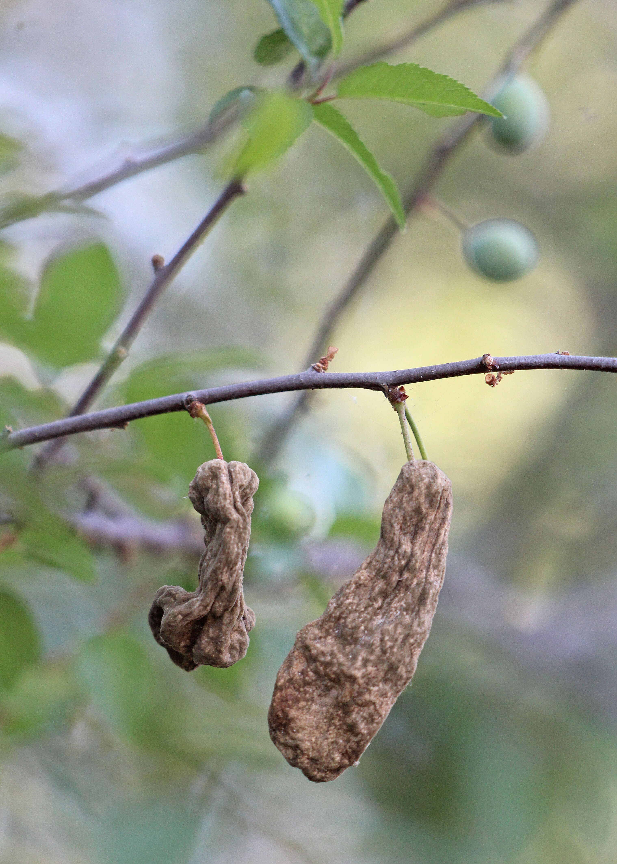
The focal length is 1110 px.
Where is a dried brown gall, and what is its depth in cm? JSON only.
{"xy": [366, 634], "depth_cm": 15.1}
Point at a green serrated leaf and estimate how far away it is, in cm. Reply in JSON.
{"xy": [414, 90], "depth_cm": 15.9}
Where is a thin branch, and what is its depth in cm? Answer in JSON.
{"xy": [146, 309], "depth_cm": 18.9}
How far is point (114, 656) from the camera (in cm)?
22.4
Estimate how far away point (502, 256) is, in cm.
26.0
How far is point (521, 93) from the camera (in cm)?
27.2
